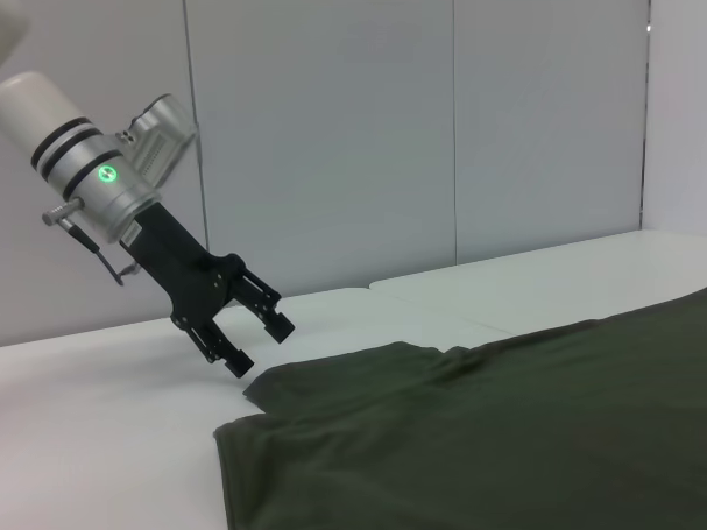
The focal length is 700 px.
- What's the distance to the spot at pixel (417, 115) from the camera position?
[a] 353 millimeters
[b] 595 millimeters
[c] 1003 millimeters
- c
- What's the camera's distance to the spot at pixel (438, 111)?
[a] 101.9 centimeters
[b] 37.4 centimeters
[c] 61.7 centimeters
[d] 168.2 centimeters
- a
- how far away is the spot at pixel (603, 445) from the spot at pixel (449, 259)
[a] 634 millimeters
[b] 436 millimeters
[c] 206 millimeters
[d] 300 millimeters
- a
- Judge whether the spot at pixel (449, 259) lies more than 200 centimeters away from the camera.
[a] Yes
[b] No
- b
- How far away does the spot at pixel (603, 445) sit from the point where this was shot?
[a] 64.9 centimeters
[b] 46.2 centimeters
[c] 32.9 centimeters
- b
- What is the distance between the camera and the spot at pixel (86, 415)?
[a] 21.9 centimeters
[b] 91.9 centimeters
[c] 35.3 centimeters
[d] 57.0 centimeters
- d
